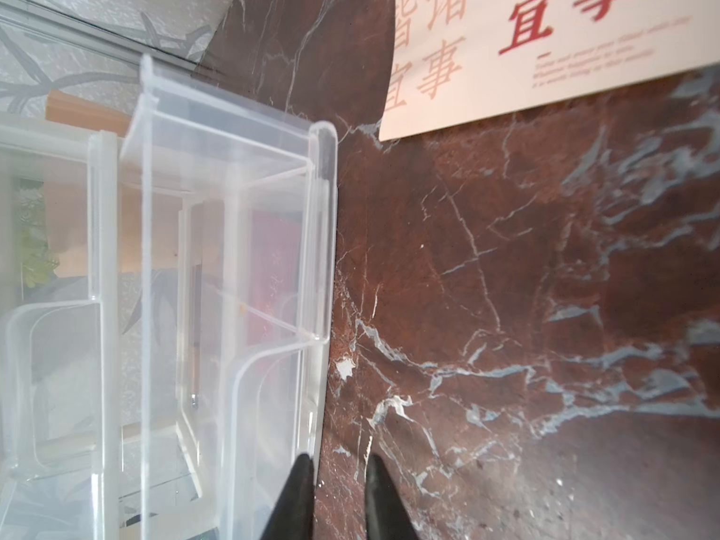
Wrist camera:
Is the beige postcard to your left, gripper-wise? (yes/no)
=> no
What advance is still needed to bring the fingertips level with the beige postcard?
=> 103mm
